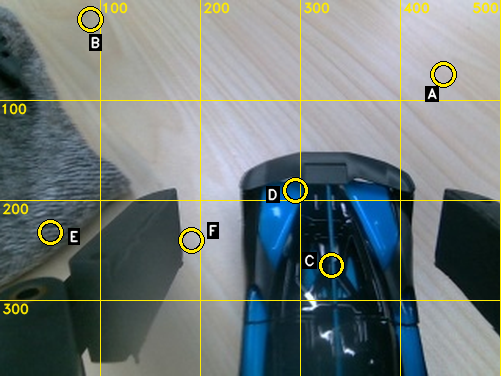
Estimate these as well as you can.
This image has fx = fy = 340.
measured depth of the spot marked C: 118 mm
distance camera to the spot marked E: 152 mm
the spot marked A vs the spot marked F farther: The spot marked A
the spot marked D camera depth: 132 mm
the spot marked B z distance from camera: 239 mm
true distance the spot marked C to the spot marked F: 70 mm
